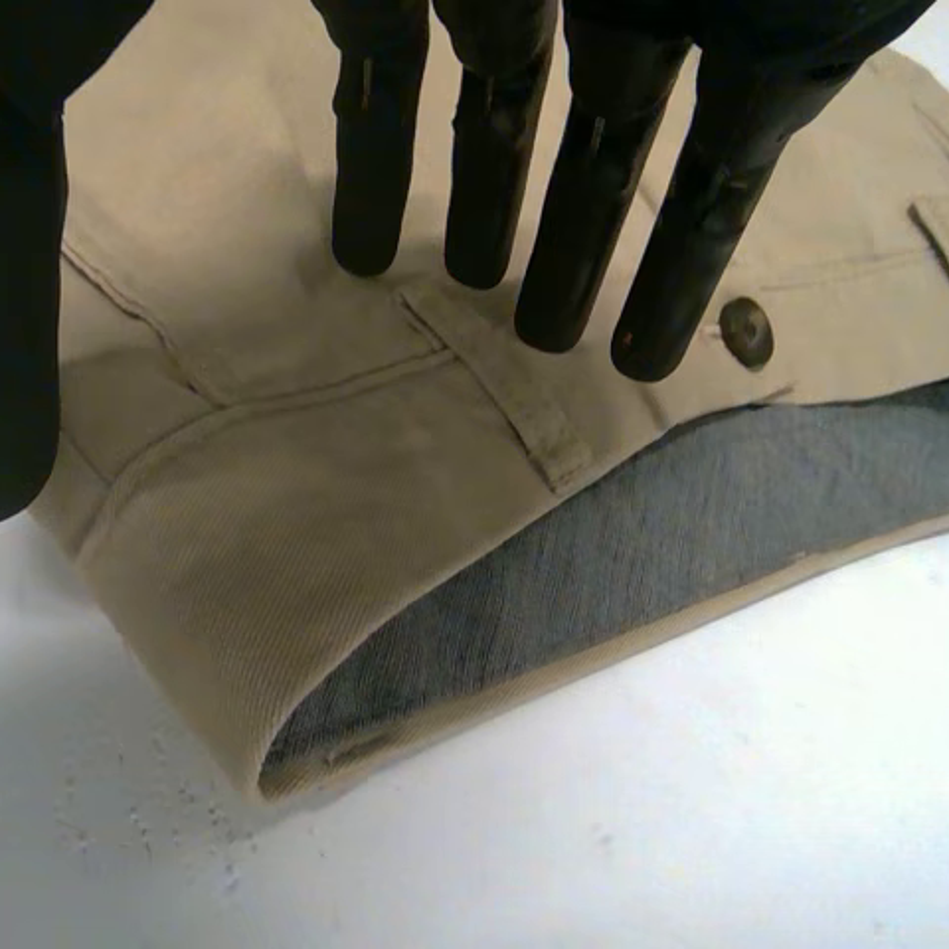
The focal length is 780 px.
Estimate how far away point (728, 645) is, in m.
0.158
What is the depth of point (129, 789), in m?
0.112
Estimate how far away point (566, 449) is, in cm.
15.0
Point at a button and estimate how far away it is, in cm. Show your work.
Pixel: (748, 329)
Endpoints: (731, 301), (764, 366)
Span in the image = sqrt((764 - 731)**2 + (366 - 301)**2) = 73 px
True span ~ 1.8 cm
Depth = focal length * true span / span in the image = 780 * 1.8 / 73 = 19.2 cm
